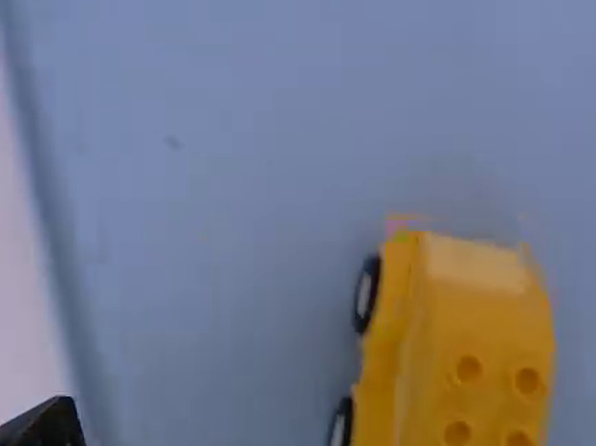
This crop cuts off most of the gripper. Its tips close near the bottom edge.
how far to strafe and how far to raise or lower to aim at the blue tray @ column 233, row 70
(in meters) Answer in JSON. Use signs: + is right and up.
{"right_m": -0.043, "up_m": 0.037}
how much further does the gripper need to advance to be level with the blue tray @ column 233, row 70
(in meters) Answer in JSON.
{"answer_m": 0.137}
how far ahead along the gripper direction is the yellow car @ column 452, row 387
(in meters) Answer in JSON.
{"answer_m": 0.028}
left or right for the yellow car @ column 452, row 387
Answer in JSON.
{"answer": "right"}
